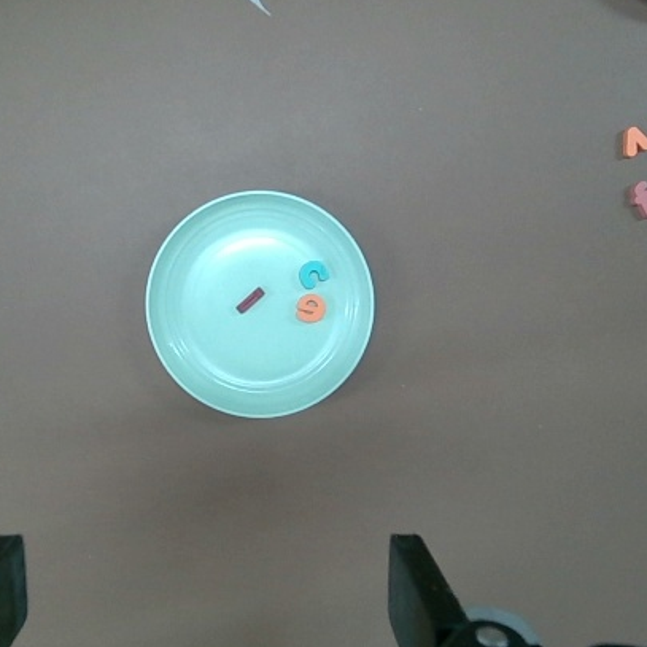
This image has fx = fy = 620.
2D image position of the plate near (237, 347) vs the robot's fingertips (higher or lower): Higher.
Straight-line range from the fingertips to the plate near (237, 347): 15.4 inches.
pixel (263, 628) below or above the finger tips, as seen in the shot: Below.
